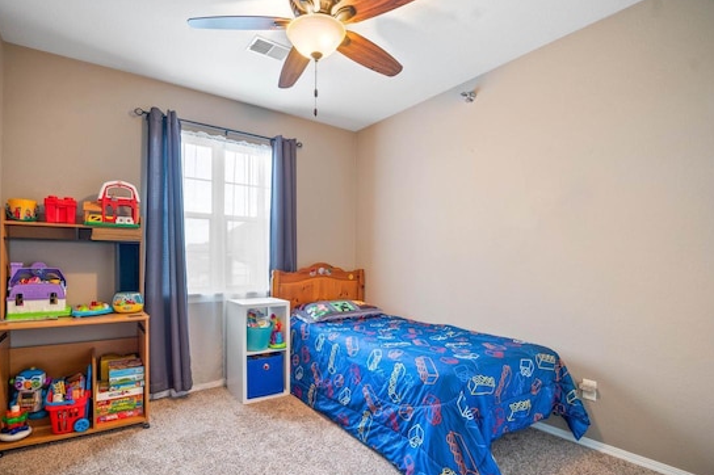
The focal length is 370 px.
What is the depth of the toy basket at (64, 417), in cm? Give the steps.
Endpoints: (44, 409), (89, 397)
Real span ~ 28.5 cm
Apparent span = sqrt((89 - 44)**2 + (409 - 397)**2) = 47 px
Depth = focal length * real span / apparent span = 370 * 28.5 / 47 = 224.4 cm
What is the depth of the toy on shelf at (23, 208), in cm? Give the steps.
Endpoints: (5, 209), (37, 209)
Real span ~ 20.2 cm
Apparent span = 37 - 5 = 32 px
Depth = focal length * real span / apparent span = 370 * 20.2 / 32 = 233.6 cm
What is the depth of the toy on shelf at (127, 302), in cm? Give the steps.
Endpoints: (111, 302), (143, 302)
Real span ~ 22.4 cm
Apparent span = 143 - 111 = 32 px
Depth = focal length * real span / apparent span = 370 * 22.4 / 32 = 259.0 cm
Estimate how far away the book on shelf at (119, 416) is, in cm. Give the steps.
Endpoints: (96, 419), (142, 411)
Real span ~ 30.8 cm
Apparent span = sqrt((142 - 96)**2 + (419 - 411)**2) = 47 px
Depth = focal length * real span / apparent span = 370 * 30.8 / 47 = 242.5 cm
